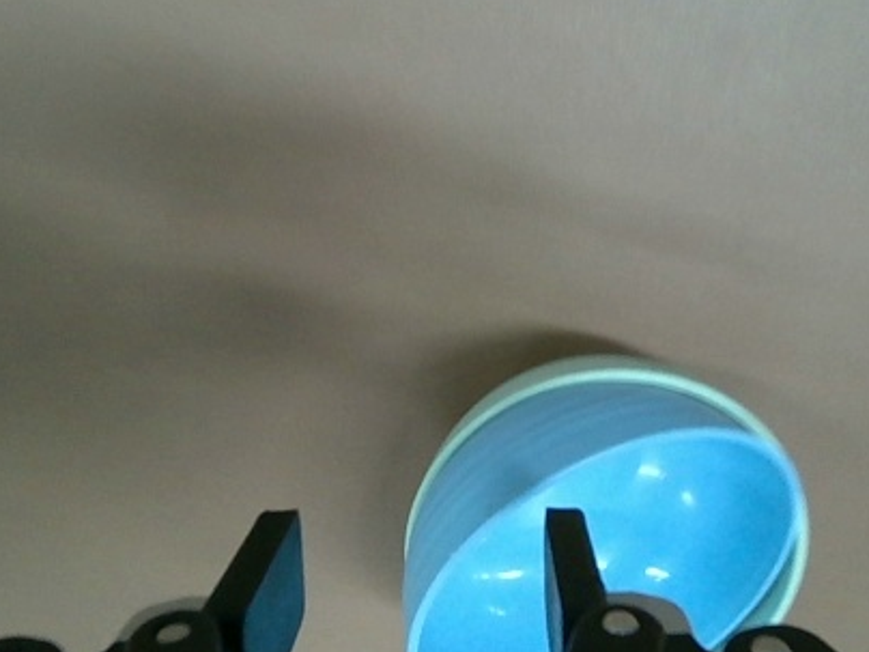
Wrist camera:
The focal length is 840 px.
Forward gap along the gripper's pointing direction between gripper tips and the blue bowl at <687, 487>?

4.8 inches

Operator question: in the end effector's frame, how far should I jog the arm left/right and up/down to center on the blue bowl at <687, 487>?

Right 3.3 inches, down 1.4 inches

